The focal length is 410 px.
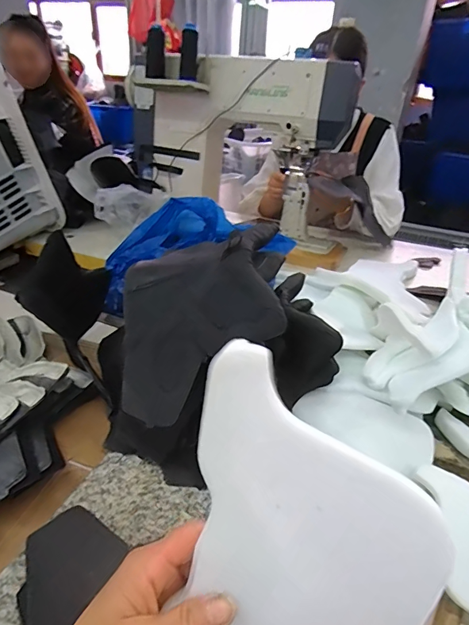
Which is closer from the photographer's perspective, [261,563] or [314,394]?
[261,563]

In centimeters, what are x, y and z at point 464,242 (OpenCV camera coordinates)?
(137.3, -41.8, 242.4)

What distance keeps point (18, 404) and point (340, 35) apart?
3.624 feet

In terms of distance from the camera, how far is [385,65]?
2.155m

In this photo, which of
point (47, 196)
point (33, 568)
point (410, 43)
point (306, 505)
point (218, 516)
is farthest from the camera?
point (410, 43)

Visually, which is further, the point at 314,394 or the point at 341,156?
the point at 341,156

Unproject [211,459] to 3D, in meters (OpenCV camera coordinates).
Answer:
(-0.012, 0.078, 0.216)

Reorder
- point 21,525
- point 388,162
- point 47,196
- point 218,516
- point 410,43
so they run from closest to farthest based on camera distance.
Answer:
point 218,516, point 21,525, point 47,196, point 388,162, point 410,43

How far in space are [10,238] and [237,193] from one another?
1.036m

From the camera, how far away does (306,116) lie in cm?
91.8

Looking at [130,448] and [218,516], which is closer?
[218,516]

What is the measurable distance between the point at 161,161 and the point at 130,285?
26.62 inches

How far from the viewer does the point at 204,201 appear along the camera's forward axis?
81.4 centimetres

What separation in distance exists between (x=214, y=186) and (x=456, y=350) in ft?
2.902

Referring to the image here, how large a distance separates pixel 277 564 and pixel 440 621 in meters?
0.318

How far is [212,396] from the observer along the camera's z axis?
0.681 ft

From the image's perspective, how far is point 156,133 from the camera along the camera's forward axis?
1077mm

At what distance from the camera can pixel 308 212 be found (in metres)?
1.248

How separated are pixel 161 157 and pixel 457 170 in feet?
6.819

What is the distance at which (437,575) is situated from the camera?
0.601 feet

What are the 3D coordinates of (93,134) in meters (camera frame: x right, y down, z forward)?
(-0.617, -0.780, 1.773)

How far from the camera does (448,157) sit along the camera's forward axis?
7.905ft

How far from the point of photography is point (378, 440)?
508 mm
